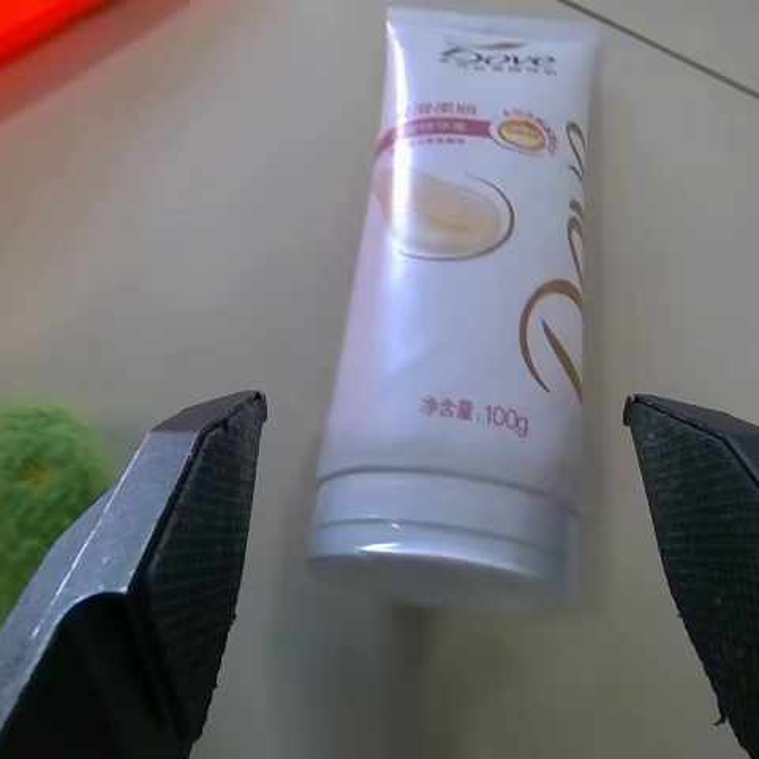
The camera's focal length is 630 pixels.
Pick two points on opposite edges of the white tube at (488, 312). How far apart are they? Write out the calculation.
Physical span: about 4.5 cm
Endpoints: (351, 301), (581, 321)
Span in pixels = sqrt((581 - 351)^2 + (321 - 301)^2) = 231 px
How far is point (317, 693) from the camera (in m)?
0.10
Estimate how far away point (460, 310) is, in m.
0.11
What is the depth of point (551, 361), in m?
0.11
